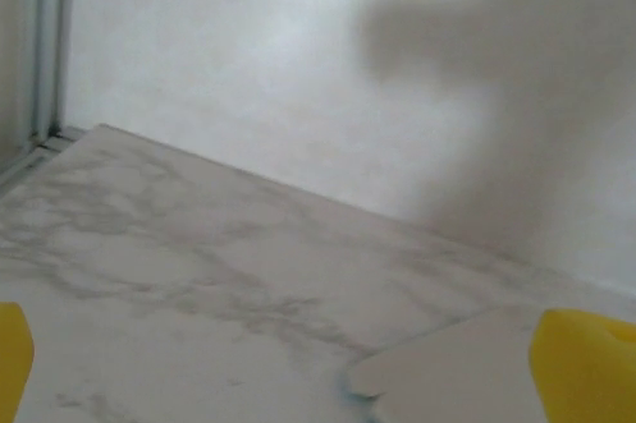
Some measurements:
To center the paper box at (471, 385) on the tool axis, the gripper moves 14.9 centimeters to the right and 26.3 centimeters down.
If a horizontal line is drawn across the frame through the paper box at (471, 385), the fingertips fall above it.
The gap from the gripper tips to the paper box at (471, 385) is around 36.0 centimeters.
